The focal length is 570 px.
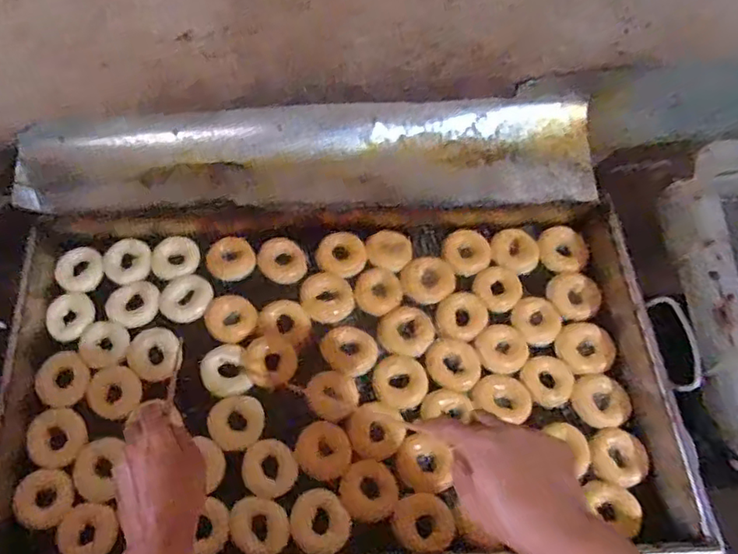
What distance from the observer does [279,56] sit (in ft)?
2.35

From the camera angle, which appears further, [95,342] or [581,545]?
[95,342]

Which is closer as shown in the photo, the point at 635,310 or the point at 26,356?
the point at 26,356

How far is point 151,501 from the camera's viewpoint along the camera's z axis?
0.48m

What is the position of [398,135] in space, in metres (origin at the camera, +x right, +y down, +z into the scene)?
(0.040, -0.207, 0.852)

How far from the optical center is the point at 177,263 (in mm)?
835

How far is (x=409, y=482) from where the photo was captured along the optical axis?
2.412 feet

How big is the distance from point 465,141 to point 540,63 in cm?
14.2

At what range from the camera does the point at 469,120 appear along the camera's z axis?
86.4 centimetres

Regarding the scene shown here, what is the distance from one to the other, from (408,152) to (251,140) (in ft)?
0.74

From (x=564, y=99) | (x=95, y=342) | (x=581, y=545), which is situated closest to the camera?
(x=581, y=545)

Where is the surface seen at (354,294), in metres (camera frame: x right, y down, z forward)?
(-0.024, 0.026, 0.848)

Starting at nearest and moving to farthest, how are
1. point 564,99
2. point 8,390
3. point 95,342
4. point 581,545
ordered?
point 581,545
point 8,390
point 95,342
point 564,99

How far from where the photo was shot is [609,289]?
88.5cm

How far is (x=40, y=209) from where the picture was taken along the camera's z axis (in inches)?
30.08

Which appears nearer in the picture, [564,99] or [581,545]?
[581,545]

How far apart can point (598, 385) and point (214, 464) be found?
0.53 m

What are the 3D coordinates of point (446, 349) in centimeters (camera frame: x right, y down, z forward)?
(10.5, 10.2, 82.4)

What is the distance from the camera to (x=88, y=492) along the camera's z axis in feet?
2.26

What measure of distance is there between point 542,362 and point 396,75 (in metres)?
0.45

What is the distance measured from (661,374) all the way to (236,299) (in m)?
0.56

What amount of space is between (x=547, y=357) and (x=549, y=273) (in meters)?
0.13

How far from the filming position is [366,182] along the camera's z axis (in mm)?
858
